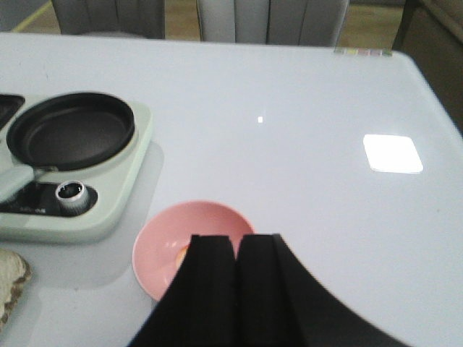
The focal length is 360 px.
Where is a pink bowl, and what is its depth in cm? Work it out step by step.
Location: (163, 240)
Endpoints: (134, 270), (235, 211)
Size in the image = √((235 − 134)² + (270 − 211)²) = 117 px
Real size ≈ 13.0 cm
Distance = focal length × real size ÷ size in the image = 360 × 13.0 ÷ 117 = 40.0 cm
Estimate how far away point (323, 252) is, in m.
0.453
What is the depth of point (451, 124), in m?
0.647
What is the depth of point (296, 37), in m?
1.264
